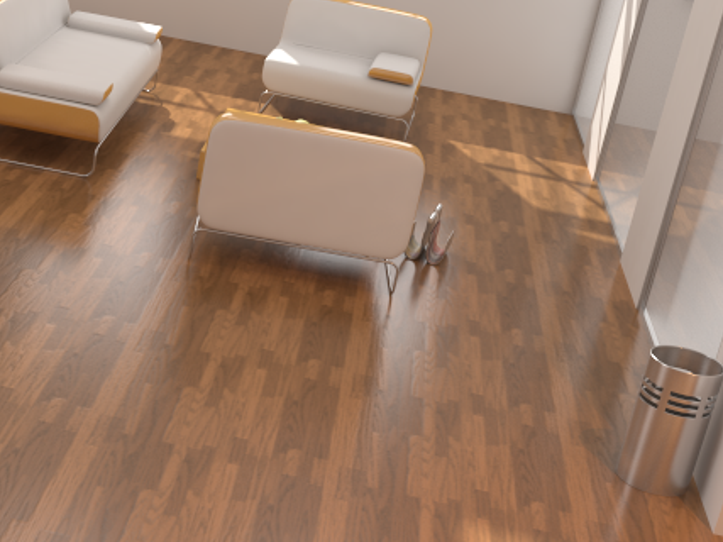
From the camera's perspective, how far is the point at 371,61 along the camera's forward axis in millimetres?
9458

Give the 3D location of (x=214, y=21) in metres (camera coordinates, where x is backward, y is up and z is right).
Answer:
(-10.78, 1.79, -1.06)

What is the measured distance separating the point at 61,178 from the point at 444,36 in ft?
14.0

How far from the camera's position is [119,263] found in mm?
6238

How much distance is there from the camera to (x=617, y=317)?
6862 millimetres

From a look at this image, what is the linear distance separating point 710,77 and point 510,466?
7.61 ft

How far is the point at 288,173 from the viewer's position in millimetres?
6295

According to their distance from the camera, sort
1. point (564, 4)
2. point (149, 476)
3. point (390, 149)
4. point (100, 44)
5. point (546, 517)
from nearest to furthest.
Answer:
point (149, 476)
point (546, 517)
point (390, 149)
point (100, 44)
point (564, 4)

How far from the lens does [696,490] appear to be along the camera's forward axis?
17.4 ft

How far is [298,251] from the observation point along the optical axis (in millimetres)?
6852

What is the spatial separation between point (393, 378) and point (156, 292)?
1.05 m

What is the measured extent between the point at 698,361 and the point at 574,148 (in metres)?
4.76

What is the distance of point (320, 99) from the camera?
9.02 metres

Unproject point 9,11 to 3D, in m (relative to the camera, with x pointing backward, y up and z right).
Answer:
(-7.65, 1.35, -1.82)

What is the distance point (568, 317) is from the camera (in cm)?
673

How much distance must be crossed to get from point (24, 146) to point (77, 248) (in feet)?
4.77

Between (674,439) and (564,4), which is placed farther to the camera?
(564,4)

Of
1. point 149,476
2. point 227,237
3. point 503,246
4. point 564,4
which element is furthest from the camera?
point 564,4

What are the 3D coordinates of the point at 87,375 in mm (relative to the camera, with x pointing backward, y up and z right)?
(-5135, -360, -949)

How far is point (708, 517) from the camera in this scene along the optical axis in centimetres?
509

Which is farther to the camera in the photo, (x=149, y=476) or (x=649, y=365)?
(x=649, y=365)

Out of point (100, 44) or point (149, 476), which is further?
point (100, 44)

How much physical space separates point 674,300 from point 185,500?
2704 mm
